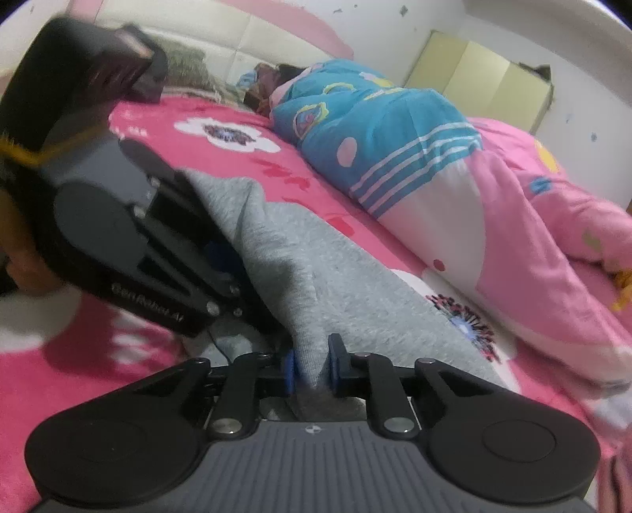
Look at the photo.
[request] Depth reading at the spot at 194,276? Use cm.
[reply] 12.8 centimetres, roughly.
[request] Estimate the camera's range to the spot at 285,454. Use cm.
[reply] Roughly 4.7 centimetres.
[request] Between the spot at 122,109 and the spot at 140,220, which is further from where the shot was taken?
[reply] I think the spot at 122,109.
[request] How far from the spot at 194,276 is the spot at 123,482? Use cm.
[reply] Estimated: 10.4 centimetres.
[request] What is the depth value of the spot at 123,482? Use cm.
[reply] Close to 3.3 centimetres.
